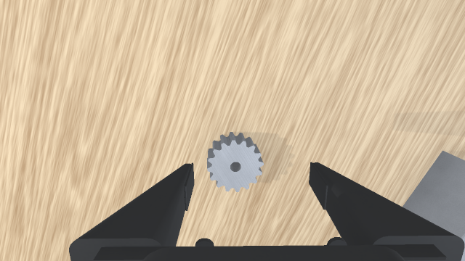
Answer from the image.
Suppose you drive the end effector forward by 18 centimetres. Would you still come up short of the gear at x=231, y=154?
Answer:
No
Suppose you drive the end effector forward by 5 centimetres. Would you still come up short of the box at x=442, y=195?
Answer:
Yes
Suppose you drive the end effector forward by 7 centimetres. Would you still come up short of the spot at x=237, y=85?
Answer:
Yes
